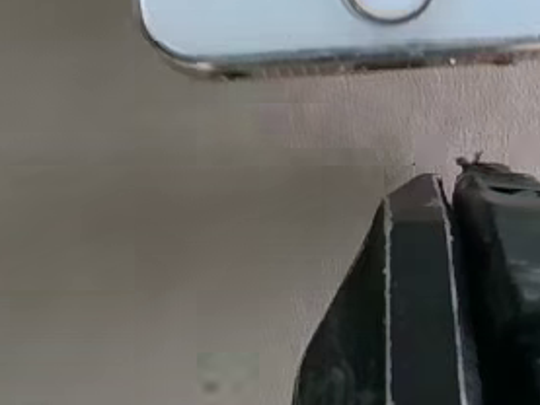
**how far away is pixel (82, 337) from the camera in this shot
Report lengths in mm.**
Looking through the camera, pixel (82, 337) is about 108 mm away.

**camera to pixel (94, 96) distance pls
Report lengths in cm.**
The camera is separated from pixel (94, 96) by 10.5 cm.

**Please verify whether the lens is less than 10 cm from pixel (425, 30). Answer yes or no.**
yes

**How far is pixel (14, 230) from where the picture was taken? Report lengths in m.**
Looking through the camera, pixel (14, 230) is about 0.107 m away.

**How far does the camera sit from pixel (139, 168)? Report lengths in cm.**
Relative to the camera, pixel (139, 168) sits at a depth of 10.6 cm.

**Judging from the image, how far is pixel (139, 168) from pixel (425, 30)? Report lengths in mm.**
The actual distance between pixel (139, 168) and pixel (425, 30) is close to 43 mm.

